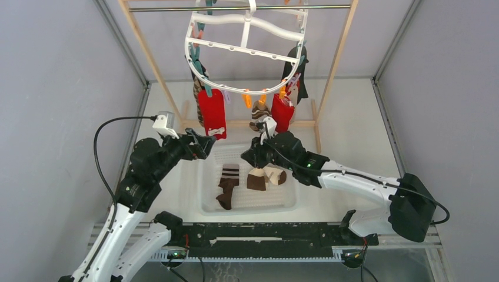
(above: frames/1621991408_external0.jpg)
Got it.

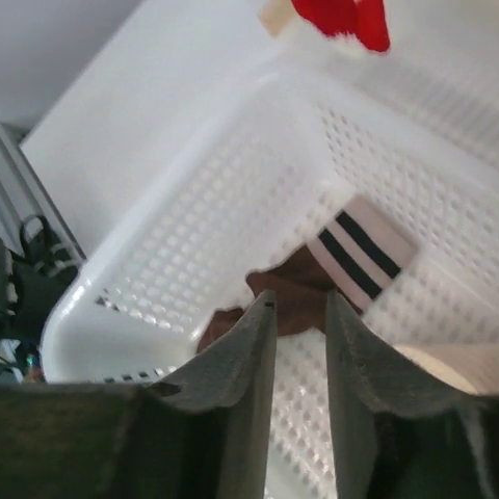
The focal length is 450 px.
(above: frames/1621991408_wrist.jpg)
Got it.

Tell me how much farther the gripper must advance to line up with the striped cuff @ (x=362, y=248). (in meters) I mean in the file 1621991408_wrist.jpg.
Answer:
around 0.127 m
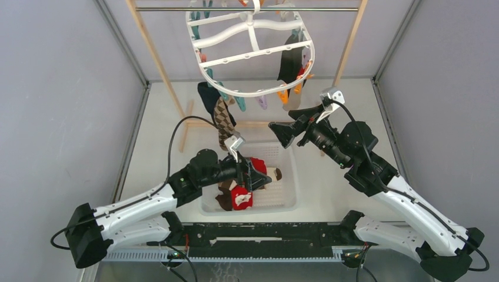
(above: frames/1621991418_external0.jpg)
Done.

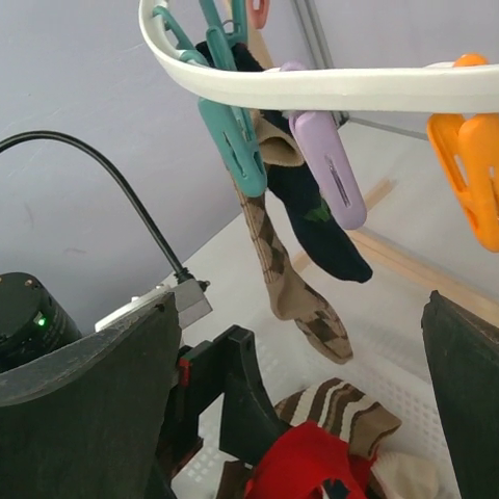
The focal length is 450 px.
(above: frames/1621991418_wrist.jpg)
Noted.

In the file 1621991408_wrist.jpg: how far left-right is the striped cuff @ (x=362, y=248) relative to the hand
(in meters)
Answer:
0.043 m to the right
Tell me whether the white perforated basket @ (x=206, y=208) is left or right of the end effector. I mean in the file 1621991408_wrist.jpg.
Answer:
left
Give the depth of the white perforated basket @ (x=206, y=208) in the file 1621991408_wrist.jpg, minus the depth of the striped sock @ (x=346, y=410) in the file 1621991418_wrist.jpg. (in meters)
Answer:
-0.145 m
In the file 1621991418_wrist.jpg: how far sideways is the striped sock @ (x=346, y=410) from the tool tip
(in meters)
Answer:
0.044 m to the right
